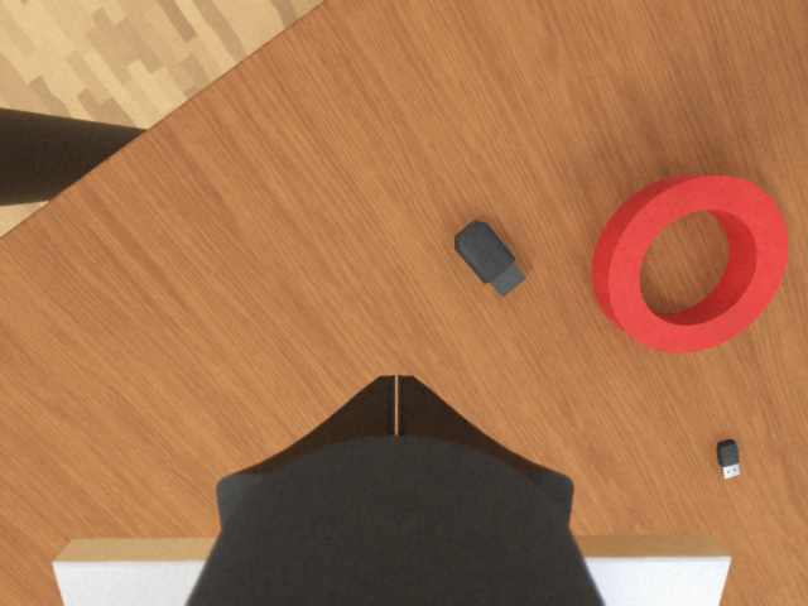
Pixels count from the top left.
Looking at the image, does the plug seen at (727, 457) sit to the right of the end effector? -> yes
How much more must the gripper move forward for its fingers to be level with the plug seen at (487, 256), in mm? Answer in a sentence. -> The along-axis distance from the fingertips to the plug seen at (487, 256) works out to 145 millimeters.
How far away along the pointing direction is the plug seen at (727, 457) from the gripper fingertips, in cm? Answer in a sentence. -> Looking down the gripper's axis, the fingertips are behind the plug seen at (727, 457) by 16.1 centimeters.
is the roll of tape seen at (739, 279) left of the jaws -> no
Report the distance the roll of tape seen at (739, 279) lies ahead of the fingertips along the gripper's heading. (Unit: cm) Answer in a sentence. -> The remaining forward travel before the fingers are even with the roll of tape seen at (739, 279) is 15.1 centimeters.
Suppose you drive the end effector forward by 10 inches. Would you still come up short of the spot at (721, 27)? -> no
